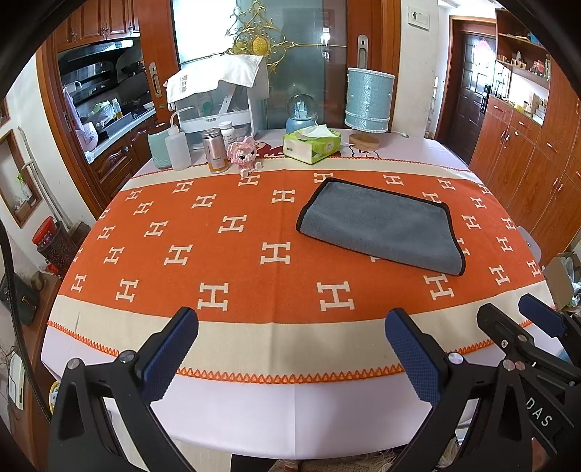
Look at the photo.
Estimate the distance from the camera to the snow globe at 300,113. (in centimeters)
59.5 centimetres

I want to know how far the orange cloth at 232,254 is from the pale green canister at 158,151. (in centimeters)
46.0 centimetres

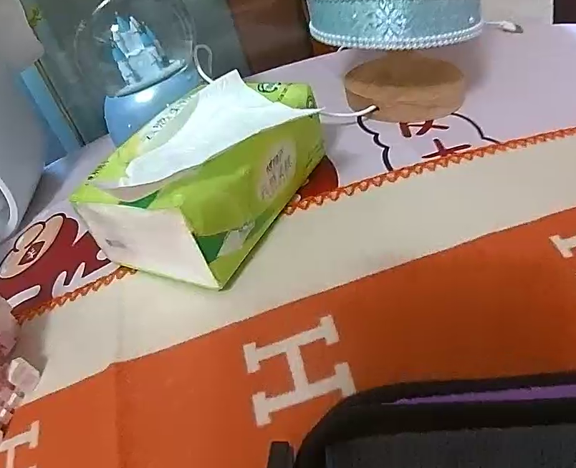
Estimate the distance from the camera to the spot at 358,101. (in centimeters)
34.0 centimetres

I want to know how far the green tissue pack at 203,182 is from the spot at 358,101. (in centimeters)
18.2 centimetres

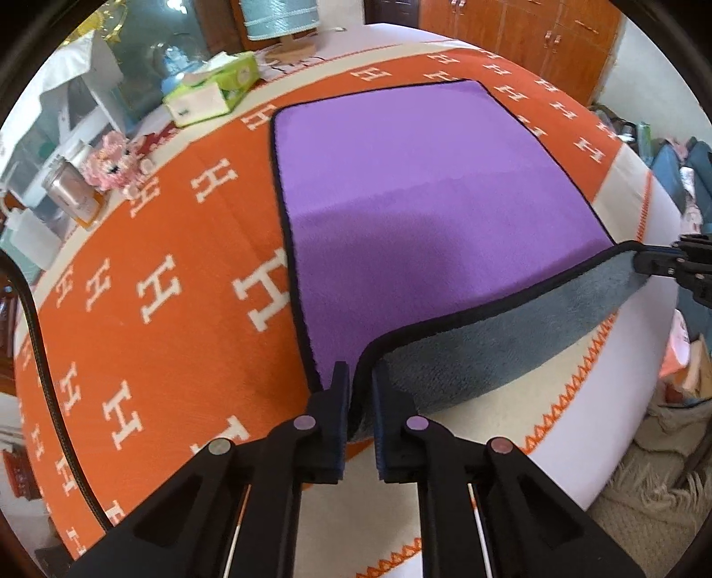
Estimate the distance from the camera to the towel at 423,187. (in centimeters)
19.8 centimetres

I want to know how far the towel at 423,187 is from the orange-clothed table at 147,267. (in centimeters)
24.9 centimetres

